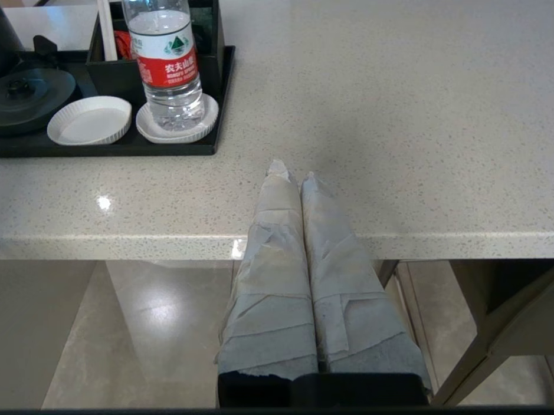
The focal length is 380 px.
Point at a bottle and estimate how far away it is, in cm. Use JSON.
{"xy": [158, 18], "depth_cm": 35.2}
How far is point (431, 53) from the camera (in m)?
0.49
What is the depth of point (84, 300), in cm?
123.1
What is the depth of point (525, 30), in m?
0.52
